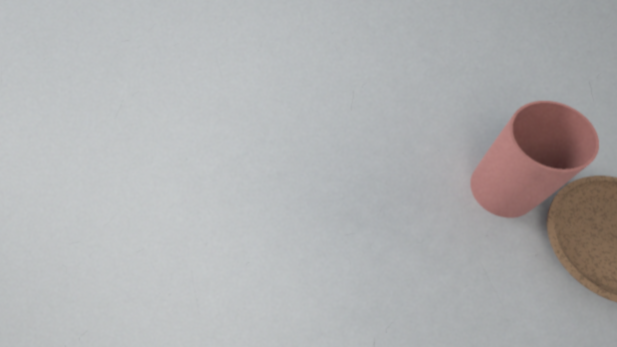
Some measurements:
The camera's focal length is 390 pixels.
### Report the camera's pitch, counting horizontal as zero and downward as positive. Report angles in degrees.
61

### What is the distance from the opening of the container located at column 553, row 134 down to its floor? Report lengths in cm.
5.4

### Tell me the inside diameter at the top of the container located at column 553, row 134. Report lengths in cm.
3.8

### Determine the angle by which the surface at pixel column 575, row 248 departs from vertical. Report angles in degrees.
90

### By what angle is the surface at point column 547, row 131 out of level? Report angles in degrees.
90

